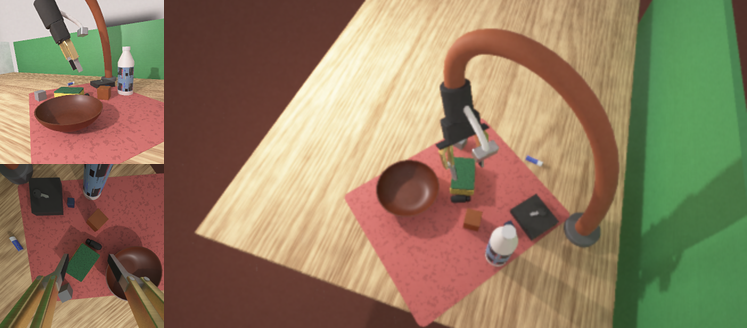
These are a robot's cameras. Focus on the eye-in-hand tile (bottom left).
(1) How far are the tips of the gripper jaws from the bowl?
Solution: 21.6 cm
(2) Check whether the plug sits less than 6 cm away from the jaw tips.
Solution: nope
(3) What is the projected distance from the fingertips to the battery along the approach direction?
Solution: 9.1 cm
